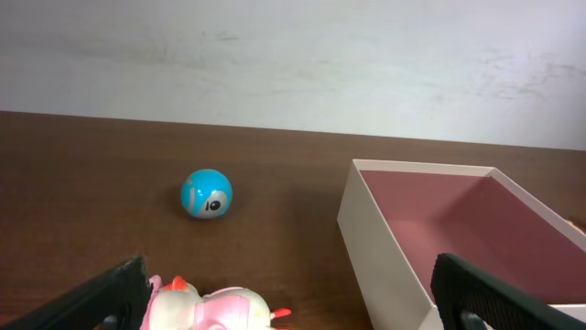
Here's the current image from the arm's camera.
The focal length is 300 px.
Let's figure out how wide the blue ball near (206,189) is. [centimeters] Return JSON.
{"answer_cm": 6}

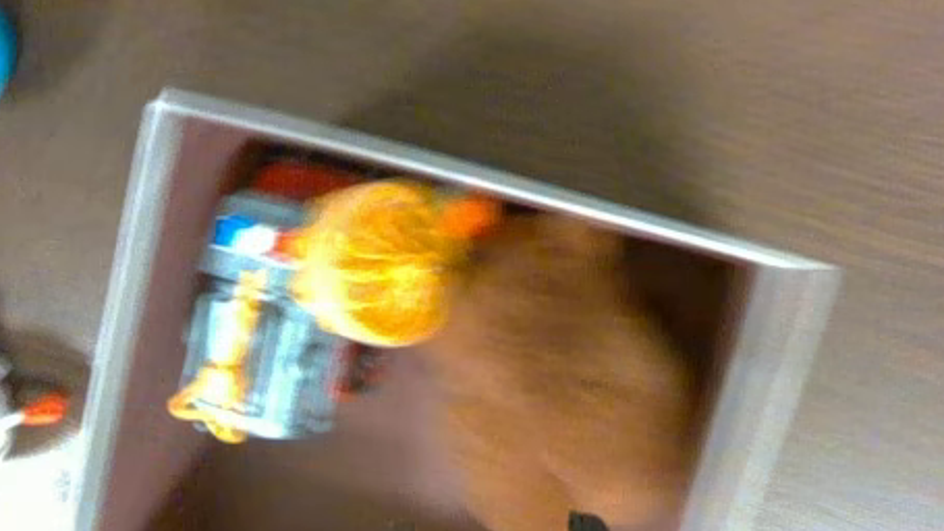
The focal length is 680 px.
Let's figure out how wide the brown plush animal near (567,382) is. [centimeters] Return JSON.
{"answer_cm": 7}

